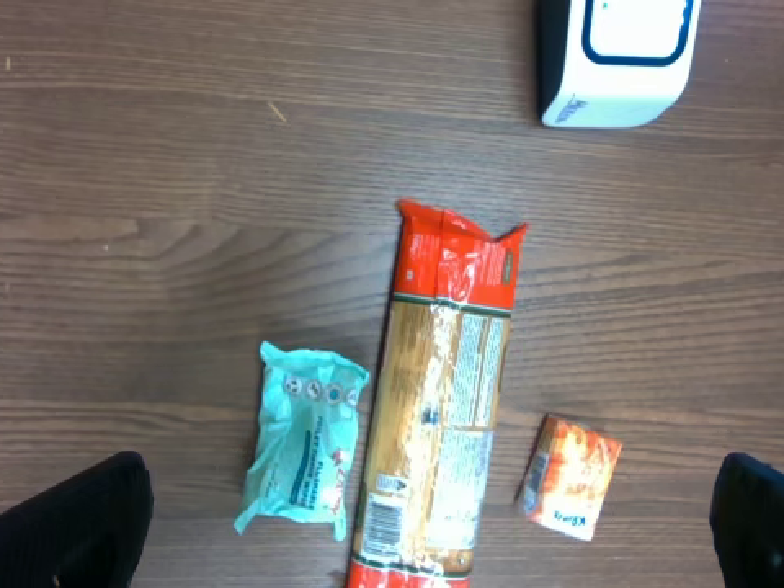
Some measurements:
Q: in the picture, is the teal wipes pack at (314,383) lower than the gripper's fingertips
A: no
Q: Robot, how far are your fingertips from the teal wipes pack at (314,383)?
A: 10.7 inches
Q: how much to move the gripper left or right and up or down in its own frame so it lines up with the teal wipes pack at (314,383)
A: left by 2.9 inches; down by 5.4 inches
